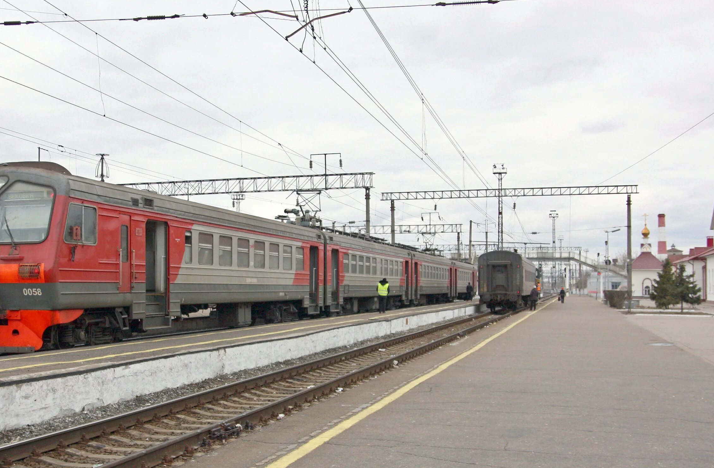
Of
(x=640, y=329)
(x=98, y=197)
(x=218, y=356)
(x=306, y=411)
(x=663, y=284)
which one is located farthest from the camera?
(x=663, y=284)

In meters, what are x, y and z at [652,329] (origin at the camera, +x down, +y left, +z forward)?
(3.29, -10.20, 24.76)

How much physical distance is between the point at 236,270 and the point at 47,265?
6.76 metres

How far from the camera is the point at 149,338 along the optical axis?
597 inches

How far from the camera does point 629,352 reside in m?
16.0

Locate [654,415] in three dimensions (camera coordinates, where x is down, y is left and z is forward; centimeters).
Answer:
(214, -352, 845)

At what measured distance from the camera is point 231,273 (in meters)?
17.5

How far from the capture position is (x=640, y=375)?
12012 millimetres

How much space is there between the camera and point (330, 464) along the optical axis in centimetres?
603

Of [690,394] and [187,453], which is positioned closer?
[187,453]

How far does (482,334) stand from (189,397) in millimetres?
15317

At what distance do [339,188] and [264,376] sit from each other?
24096 mm

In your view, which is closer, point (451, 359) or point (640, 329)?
point (451, 359)

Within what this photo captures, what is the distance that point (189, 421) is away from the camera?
7753mm

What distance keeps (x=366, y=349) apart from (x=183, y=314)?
4.36m

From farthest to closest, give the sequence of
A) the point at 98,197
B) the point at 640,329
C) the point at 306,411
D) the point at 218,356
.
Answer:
the point at 640,329 > the point at 98,197 > the point at 218,356 > the point at 306,411

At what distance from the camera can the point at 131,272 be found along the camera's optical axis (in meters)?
13.4

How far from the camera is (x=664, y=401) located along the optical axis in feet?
31.0

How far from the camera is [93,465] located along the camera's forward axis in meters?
5.84

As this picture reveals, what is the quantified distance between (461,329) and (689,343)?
23.5 feet

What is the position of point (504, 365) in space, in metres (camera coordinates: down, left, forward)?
(2.49, -2.79, 13.50)

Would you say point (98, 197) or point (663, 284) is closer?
point (98, 197)

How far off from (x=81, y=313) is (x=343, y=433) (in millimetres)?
6750
